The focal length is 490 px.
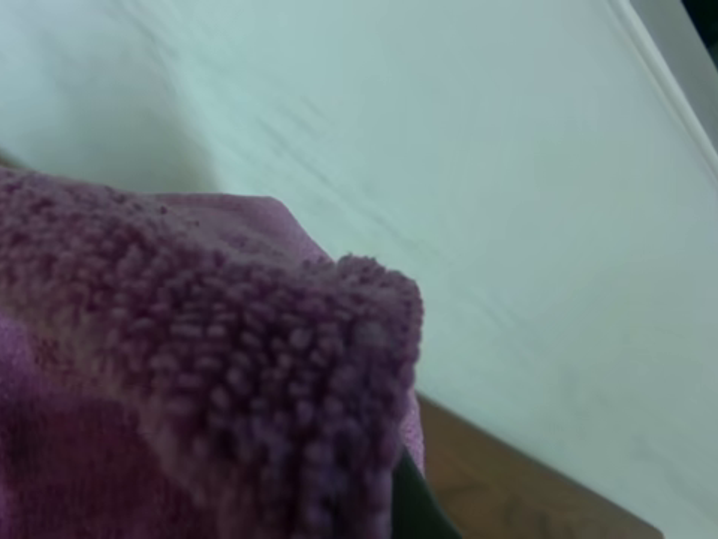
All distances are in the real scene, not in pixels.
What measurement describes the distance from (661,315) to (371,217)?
0.294m

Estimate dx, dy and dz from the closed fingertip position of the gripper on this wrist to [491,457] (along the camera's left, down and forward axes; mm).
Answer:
(-177, 213, 546)

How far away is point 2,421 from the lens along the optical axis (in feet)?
0.323

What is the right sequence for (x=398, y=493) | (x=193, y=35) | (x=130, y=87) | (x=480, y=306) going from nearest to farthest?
(x=398, y=493) → (x=193, y=35) → (x=130, y=87) → (x=480, y=306)

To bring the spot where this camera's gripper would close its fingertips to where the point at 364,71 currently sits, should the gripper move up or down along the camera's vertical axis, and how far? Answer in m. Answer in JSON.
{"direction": "up", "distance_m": 0.159}

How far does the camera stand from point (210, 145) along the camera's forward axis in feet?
1.176

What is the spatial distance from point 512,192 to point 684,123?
0.117 meters

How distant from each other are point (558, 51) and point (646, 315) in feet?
0.947

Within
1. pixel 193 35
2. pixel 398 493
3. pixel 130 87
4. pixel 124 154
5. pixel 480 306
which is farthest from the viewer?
pixel 480 306

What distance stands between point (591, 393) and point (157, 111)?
54.6 cm

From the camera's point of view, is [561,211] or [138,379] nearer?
[138,379]

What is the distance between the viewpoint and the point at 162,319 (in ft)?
0.216

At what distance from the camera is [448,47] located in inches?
11.41

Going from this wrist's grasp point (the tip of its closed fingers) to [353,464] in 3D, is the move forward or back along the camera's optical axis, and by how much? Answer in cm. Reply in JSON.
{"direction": "back", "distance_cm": 3.6}

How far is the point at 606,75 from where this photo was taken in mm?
300

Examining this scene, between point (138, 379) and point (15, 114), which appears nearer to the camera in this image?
point (138, 379)

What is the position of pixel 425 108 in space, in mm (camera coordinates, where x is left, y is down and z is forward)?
(-44, -106, 322)

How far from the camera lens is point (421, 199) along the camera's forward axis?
381mm

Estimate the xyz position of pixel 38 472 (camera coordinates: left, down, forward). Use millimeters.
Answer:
(65, 41, 96)

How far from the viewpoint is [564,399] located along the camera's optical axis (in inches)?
23.33

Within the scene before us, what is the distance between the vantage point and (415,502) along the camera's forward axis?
0.062 metres

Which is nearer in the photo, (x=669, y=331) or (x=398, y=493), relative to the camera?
(x=398, y=493)

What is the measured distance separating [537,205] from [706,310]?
0.216 meters

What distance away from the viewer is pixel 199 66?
1.028ft

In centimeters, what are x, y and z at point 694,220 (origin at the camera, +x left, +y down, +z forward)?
(-26.0, -3.8, 38.0)

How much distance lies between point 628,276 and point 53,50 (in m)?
0.474

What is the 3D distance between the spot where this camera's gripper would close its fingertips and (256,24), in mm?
272
